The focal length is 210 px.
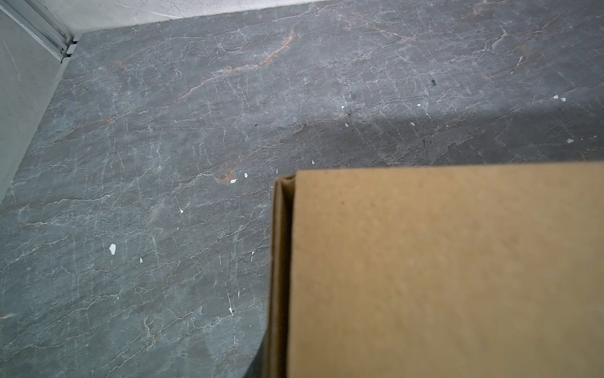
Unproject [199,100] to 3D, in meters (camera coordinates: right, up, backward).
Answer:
(-0.130, 0.096, -0.269)

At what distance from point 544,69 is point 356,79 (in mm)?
219

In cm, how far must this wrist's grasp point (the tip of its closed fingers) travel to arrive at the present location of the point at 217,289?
12.4

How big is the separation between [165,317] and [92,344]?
62mm

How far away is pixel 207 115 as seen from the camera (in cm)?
25.8

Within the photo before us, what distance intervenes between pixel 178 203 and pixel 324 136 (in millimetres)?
168

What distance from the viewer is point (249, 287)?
18.5cm

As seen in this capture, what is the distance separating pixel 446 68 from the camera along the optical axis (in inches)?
10.18

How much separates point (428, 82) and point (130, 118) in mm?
370

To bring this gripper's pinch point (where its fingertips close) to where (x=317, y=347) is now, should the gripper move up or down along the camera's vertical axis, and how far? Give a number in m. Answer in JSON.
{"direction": "up", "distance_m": 0.020}

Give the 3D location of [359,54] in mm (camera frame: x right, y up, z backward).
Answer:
(76, 154, -277)

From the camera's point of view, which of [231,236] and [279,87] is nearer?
[231,236]

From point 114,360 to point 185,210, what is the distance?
12.2cm

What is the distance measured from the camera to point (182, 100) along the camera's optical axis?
0.271 meters

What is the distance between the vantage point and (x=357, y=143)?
22.9 centimetres

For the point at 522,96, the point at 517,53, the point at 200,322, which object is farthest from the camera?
the point at 517,53

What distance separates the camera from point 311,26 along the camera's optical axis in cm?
30.4

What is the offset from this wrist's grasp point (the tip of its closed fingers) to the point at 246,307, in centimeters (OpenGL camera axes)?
(-4.7, -5.0, -8.4)

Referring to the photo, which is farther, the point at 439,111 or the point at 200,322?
the point at 439,111

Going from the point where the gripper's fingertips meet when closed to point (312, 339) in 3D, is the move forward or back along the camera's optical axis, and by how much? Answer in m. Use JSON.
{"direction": "back", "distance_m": 0.054}

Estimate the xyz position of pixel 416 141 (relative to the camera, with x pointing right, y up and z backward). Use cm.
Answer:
(12.3, 3.9, -22.5)

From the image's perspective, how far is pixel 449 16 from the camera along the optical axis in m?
0.292

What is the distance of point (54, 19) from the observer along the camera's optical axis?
335mm

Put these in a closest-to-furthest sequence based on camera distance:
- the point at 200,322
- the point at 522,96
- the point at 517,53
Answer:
the point at 200,322 < the point at 522,96 < the point at 517,53

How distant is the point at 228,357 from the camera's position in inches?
6.59

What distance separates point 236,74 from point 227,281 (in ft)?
0.774

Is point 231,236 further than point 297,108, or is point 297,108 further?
point 297,108
